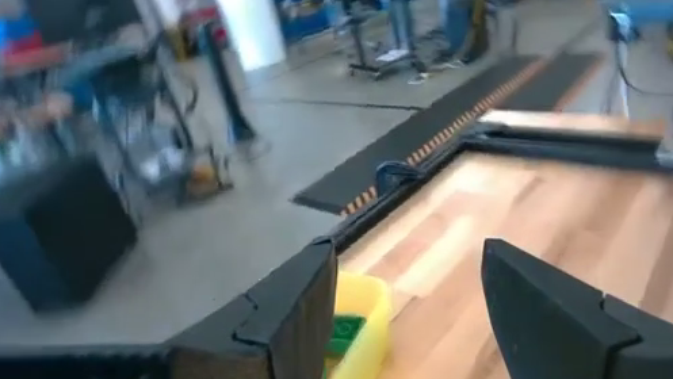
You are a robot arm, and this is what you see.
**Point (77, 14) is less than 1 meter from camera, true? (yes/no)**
No

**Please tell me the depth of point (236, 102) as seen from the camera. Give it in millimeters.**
Around 3835 millimeters

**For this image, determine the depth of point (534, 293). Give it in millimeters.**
Around 76 millimeters

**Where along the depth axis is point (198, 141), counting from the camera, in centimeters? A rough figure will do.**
Around 362 centimeters

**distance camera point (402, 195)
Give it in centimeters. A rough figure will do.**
Around 64 centimeters

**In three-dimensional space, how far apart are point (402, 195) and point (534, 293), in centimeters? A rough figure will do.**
Around 57 centimeters

